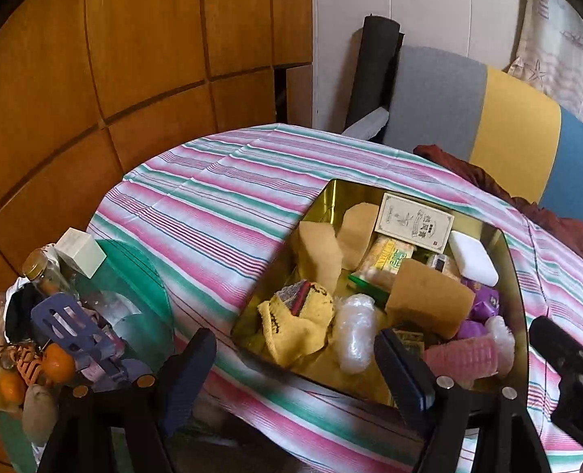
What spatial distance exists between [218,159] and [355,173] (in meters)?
0.300

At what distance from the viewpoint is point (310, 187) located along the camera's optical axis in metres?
0.423

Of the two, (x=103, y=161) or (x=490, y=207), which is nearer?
(x=490, y=207)

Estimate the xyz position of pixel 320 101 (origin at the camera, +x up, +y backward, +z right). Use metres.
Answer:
(0.798, -1.307, 0.164)

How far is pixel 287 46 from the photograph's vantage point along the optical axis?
917 mm

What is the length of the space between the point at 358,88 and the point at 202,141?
0.779m

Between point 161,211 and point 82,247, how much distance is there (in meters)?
0.156

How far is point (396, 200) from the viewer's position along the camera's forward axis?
284mm

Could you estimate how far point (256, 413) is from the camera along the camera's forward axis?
0.586 ft

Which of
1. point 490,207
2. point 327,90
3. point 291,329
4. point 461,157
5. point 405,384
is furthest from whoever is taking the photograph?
point 327,90

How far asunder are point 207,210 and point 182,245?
8.0 centimetres

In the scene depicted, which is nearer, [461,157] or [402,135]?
[461,157]

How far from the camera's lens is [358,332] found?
7.16 inches

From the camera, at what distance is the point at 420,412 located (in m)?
0.056

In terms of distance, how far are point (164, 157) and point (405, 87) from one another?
3.003 feet

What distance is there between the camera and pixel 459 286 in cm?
17.9

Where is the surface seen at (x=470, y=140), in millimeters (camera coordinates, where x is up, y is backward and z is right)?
(399, -740, 694)

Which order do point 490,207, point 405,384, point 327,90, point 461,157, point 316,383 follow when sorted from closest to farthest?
point 405,384
point 316,383
point 490,207
point 461,157
point 327,90

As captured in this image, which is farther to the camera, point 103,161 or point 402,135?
point 402,135

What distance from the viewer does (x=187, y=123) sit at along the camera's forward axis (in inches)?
26.76

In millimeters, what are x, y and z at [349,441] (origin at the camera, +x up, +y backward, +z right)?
(-168, -151, 48)

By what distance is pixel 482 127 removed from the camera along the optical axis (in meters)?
0.685

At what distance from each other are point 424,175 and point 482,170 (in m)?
0.236
